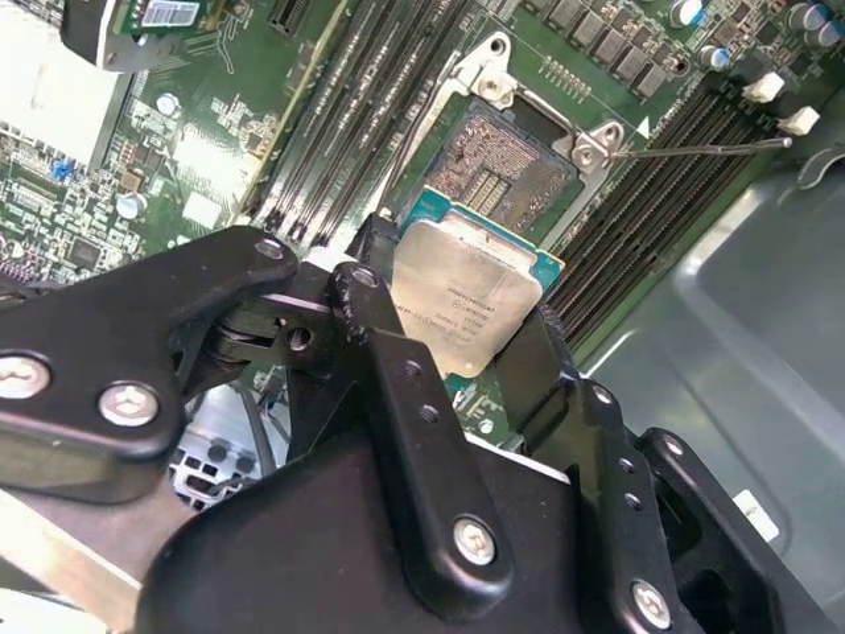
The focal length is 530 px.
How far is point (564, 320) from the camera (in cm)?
24.4
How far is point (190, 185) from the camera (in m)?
0.21
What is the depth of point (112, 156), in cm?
20.6
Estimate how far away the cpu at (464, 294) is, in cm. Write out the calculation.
Physical span ≈ 4.2 cm
Edge pixels: (395, 255), (519, 326)
Apparent span = √((519 - 395)² + (326 - 255)²) = 143 px
Depth = focal length · physical span / apparent span = 530 · 4.2 / 143 = 15.6 cm
